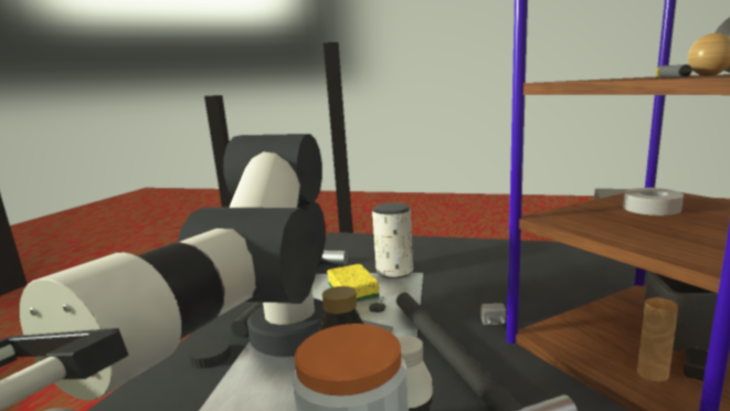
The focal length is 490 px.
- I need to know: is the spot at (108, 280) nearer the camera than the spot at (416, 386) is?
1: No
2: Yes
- 2
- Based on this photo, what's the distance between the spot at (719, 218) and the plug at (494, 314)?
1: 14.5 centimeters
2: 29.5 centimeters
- 2
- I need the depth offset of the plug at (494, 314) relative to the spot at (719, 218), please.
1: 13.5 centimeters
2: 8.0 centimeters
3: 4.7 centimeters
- 1
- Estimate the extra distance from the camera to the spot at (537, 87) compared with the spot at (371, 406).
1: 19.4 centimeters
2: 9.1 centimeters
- 1
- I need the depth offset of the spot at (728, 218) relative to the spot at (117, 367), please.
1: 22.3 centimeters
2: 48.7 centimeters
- 1
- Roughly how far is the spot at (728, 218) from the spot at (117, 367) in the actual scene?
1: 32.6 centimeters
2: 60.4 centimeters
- 2
